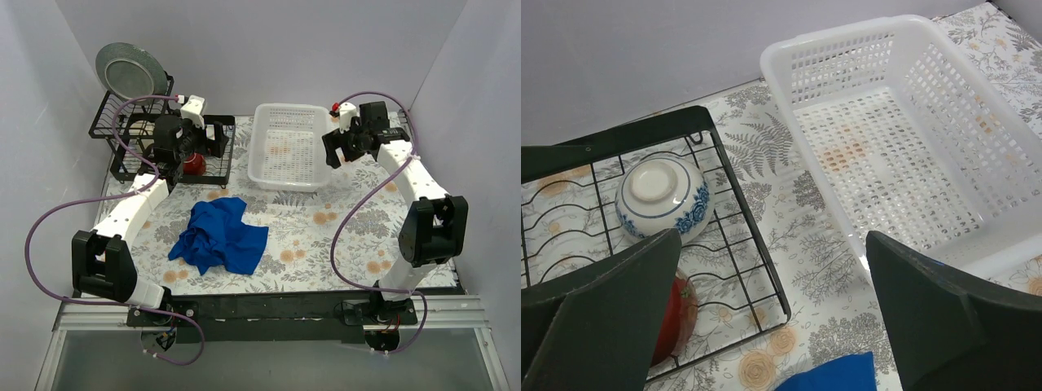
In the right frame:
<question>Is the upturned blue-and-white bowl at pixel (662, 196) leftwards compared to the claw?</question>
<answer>yes</answer>
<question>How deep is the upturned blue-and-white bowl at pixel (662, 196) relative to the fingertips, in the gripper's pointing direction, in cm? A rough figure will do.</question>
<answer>13 centimeters</answer>
